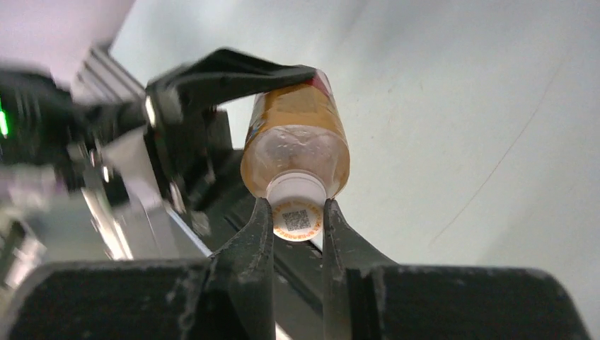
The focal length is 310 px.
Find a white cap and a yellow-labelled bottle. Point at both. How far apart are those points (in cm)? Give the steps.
White cap: pixel (296, 194), depth: about 14.0 cm
Yellow-labelled bottle: pixel (296, 154), depth: about 16.2 cm
Difference across the image: about 2.0 cm
Depth difference = 16.2 - 14.0 = 2.2 cm
Total distance = sqrt(difference across the image^2 + depth difference^2) = sqrt(2.0^2 + 2.2^2) = 3.0 cm
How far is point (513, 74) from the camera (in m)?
0.33
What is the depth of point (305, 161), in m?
0.16
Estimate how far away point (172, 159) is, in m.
0.19
